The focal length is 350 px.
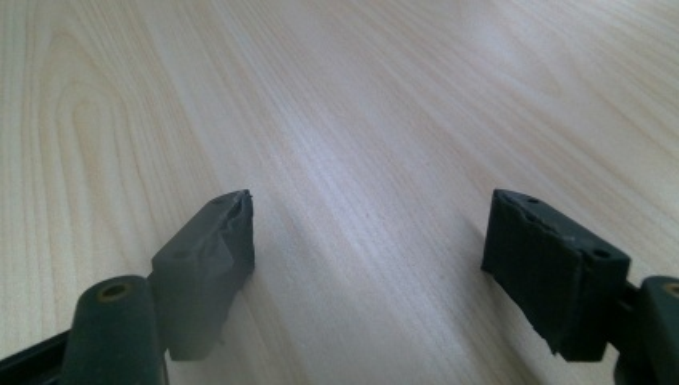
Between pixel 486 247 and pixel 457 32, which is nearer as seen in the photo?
pixel 486 247

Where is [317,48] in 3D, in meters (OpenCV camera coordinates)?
(-0.009, -0.064, 0.155)

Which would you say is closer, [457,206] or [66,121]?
[457,206]

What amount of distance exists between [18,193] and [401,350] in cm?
13.7

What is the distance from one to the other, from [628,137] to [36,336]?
0.668 feet

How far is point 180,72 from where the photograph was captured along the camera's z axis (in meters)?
0.149

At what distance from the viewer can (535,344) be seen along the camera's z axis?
0.094 meters

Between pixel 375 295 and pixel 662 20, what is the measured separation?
18.8 centimetres

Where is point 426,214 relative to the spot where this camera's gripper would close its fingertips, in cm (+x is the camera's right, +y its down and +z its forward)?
(2.0, 0.1, 0.2)

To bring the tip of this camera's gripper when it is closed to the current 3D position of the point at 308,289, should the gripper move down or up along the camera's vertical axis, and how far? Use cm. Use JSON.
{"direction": "down", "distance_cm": 2.2}

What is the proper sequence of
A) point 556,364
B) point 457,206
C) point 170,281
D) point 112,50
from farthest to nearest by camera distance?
point 112,50 → point 457,206 → point 556,364 → point 170,281

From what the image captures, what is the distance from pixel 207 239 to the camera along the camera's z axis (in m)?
0.068

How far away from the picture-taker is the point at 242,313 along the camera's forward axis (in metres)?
0.099

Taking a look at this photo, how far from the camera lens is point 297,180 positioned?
0.121 m

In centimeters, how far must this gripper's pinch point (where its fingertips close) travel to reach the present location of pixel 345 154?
2.5

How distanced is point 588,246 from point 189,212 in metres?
0.108

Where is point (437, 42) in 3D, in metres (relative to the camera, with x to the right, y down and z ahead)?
(0.045, -0.067, 0.156)

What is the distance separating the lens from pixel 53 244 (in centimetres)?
11.0

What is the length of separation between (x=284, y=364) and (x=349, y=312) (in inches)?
0.88

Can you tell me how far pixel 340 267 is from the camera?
0.346 ft

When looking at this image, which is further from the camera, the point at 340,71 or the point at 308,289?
the point at 340,71

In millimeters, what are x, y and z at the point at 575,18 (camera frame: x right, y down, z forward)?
(112, -82, 163)

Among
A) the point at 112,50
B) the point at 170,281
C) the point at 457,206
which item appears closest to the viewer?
the point at 170,281

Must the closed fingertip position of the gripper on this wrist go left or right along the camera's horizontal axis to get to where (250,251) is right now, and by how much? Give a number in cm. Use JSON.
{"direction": "left", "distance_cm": 3.5}

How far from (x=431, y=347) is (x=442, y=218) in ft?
0.129

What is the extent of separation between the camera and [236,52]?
15.5 cm

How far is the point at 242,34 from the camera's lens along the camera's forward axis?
6.32 inches
